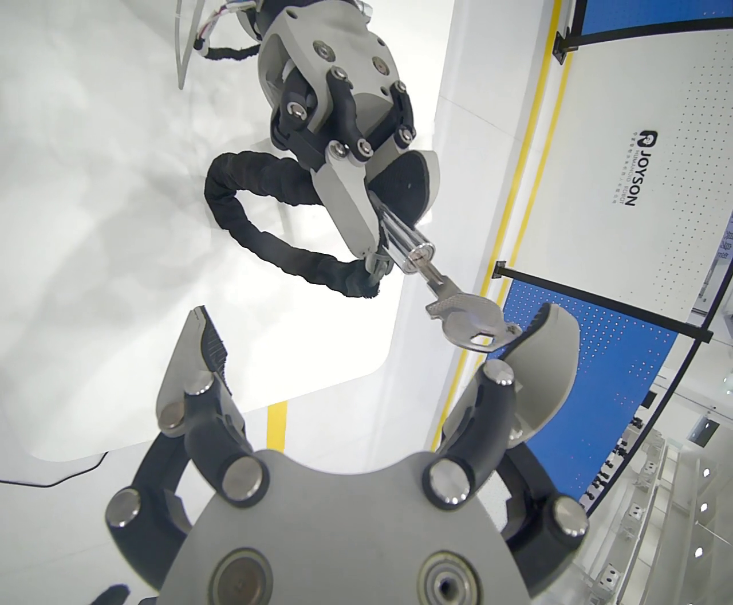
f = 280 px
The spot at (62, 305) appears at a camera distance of 0.283 m.
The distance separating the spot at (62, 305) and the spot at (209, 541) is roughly 0.376 m.
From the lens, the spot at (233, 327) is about 0.404 m away.
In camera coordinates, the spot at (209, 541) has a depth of 0.049 m.
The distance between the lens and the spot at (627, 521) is 3.322 m.
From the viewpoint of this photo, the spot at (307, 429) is 1.524 m away.
